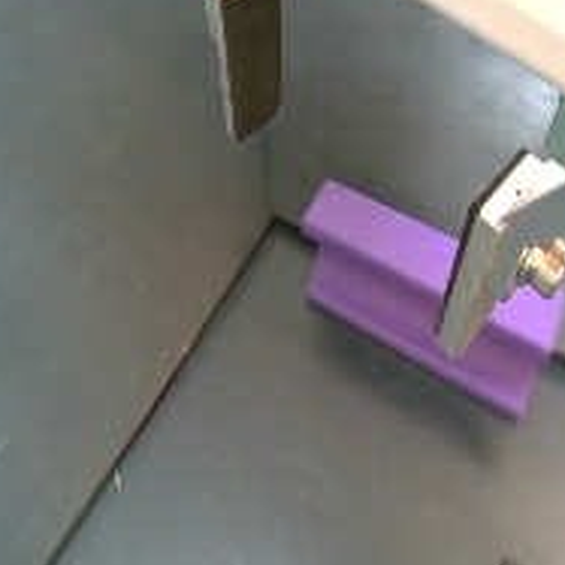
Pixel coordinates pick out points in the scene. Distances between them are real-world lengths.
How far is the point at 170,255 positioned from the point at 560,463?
0.843ft

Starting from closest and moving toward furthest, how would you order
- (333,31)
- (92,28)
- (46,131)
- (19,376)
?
(19,376) → (46,131) → (92,28) → (333,31)

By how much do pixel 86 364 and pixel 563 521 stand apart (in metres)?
0.275

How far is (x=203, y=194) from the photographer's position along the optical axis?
0.335 m

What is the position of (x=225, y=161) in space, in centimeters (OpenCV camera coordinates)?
(-4.1, -6.5, 34.8)

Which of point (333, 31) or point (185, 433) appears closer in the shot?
point (185, 433)

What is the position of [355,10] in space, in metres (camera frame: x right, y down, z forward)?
(0.052, -0.146, 0.338)

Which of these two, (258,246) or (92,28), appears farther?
(258,246)

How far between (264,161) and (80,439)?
19.5cm

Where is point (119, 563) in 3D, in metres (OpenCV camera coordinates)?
(-0.089, 0.115, 0.259)

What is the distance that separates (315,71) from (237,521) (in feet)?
0.786

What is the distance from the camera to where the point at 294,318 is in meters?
0.329

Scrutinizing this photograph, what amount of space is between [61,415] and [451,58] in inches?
11.44

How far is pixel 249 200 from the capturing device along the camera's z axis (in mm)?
356

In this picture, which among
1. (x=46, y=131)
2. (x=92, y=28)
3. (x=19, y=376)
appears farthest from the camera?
(x=92, y=28)

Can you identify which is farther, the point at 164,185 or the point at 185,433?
the point at 164,185

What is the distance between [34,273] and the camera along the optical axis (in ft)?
0.879

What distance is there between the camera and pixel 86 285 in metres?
0.283

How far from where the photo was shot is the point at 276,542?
256 mm

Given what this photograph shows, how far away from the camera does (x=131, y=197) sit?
0.305 m

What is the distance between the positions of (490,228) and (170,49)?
27.7 centimetres

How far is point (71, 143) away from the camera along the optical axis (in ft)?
0.942

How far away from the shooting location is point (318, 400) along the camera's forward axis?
296 millimetres
